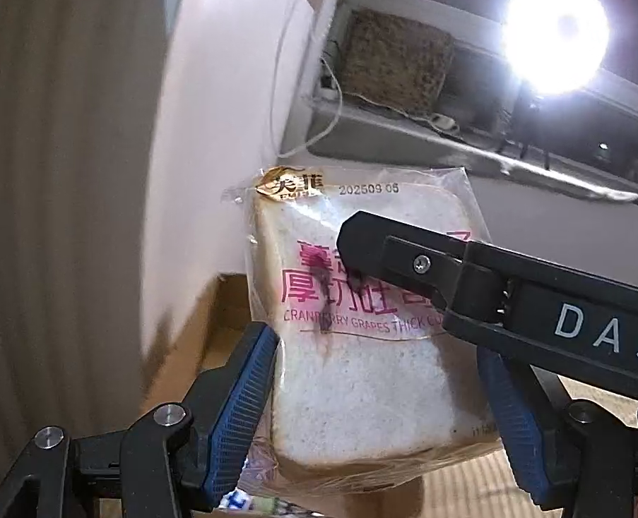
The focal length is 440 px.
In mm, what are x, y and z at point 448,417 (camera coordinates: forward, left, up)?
(105, -33, -42)

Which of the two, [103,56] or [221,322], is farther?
[221,322]

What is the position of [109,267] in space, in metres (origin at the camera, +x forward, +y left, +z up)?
(0.274, 0.144, -0.008)

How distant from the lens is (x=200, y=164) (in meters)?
0.367

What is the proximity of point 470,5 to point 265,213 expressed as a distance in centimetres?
163.8

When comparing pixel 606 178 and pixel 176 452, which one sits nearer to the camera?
pixel 176 452

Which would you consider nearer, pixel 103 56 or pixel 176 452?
pixel 176 452

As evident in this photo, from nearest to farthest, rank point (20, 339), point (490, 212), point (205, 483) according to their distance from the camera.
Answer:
point (205, 483) → point (20, 339) → point (490, 212)

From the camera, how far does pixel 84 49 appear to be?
21.8 centimetres

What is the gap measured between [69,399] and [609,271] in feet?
3.726

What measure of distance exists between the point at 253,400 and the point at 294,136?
2.695 feet

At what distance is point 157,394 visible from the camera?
0.851ft

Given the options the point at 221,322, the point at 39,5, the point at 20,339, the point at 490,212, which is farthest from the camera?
the point at 490,212

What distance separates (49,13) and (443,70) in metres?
1.442

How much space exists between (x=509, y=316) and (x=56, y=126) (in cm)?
28.4

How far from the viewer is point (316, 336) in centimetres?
11.7

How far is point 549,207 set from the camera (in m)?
0.882

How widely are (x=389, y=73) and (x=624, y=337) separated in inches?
60.16

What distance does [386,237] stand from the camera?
117 mm

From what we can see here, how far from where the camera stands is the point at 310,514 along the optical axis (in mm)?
251

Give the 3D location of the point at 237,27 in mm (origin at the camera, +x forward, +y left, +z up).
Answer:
(344, 79, 202)

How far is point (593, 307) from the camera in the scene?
6.1 cm

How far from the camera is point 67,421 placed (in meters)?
0.349
